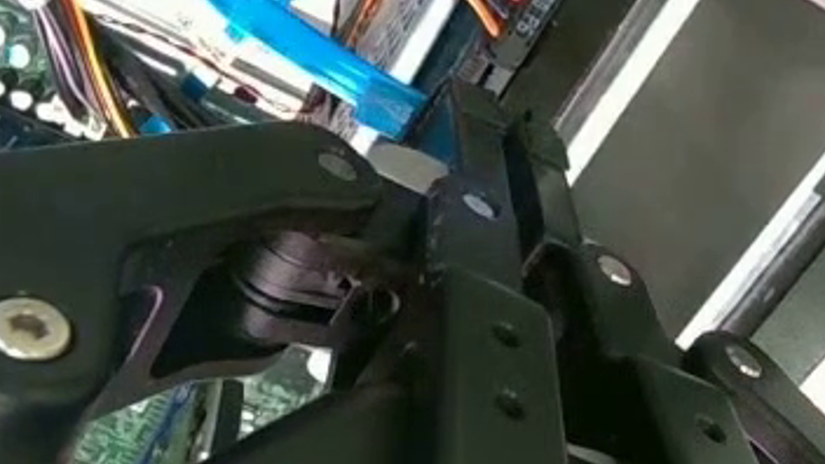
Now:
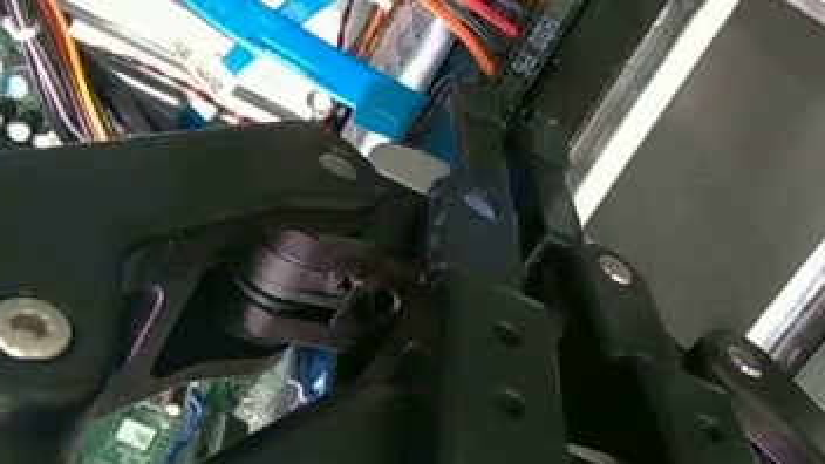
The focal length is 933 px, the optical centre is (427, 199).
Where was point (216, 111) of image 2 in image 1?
[218, 78]
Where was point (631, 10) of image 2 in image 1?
out of view
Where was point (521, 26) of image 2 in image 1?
out of view
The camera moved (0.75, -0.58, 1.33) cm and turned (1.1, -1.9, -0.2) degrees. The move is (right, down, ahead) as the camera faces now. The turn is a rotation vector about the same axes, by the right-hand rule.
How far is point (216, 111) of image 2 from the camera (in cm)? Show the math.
Match in image 1: (218, 78)
Lens distortion: small
Without the rotation = (218, 78) rotated by (-1.1, 1.9, 0.2) degrees = (251, 96)
Shift in x = 251 − 216 = 35 px
Pixels from centre = 251 − 427 = -176 px
Depth = (focal length × move right − pixels from centre × move ahead) ÷ shift = (933 × 0.75 − (-176) × 1.33) ÷ 35 = (699.75 − (-234.08)) ÷ 35 = 933.83 ÷ 35 = 26.7 cm
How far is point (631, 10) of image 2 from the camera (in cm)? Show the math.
Match in image 1: out of view, so can't triangulate
Depth by eye ≈ 16.2 cm
